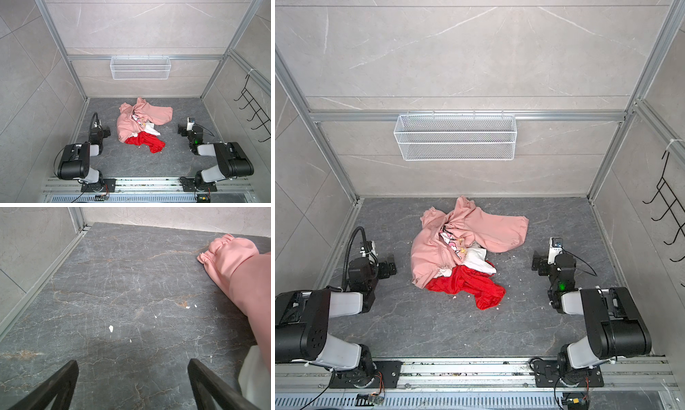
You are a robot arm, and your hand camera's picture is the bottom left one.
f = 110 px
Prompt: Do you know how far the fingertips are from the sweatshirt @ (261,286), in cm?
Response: That's about 16.5 centimetres.

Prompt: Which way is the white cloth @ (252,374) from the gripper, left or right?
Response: Right, no doubt.

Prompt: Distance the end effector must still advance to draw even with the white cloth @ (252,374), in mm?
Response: 15 millimetres.

